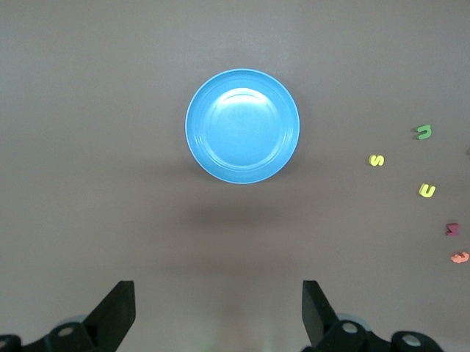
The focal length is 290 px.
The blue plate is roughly twenty centimetres across.
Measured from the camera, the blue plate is fifty-one centimetres away.
